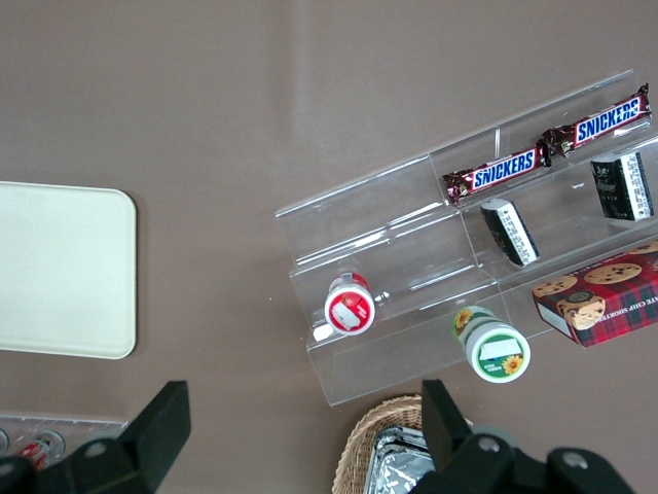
The surface at column 500, row 200 vs the surface at column 400, row 227, which is nearer the lens?
Answer:
surface at column 500, row 200
Compute the depth of the surface at column 290, row 362 in camera coordinates. Use inches.
Answer:
24.2
What's the z-distance of the surface at column 226, row 345 from the camera? Use inches.
Answer:
24.2
How far from the camera would you say the surface at column 406, row 43 is? Use inches.
Answer:
21.3
From this vantage point, how far off is the surface at column 254, row 99? Use inches.
Answer:
22.1
What's the depth to the surface at column 262, row 24? Use inches.
Answer:
21.5
